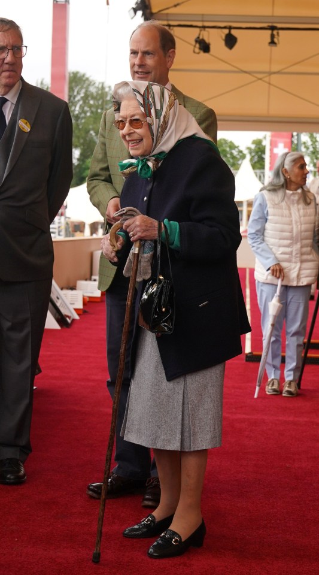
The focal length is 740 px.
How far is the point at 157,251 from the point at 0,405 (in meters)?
1.27

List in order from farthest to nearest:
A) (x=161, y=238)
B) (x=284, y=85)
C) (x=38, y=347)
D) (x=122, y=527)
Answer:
(x=284, y=85)
(x=38, y=347)
(x=122, y=527)
(x=161, y=238)

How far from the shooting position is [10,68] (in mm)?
3014

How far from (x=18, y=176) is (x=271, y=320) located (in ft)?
8.17

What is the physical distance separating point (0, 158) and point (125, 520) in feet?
5.03

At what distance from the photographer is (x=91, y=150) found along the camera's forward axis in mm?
11859

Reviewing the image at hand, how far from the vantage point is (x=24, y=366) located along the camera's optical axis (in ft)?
10.5

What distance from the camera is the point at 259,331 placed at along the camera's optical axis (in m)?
7.90

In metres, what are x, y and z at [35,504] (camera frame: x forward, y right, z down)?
(2.84, -0.48, 0.83)

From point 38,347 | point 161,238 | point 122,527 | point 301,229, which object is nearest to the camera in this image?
point 161,238

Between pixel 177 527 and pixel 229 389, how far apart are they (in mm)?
2790

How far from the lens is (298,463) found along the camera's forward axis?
11.4ft

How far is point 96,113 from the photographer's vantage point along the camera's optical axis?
43.3 feet

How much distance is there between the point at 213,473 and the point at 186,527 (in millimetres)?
938

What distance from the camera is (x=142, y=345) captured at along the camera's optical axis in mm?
2404

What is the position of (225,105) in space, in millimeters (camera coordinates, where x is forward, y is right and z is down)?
(12203, 1093, -2999)

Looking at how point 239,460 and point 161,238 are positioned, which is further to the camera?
point 239,460

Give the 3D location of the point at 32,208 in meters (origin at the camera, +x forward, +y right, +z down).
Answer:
(3.14, -0.54, -0.34)

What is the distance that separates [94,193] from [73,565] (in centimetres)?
143

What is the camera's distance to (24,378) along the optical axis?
3.18 metres

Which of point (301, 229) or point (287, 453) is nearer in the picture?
point (287, 453)

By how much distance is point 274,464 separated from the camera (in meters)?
3.46
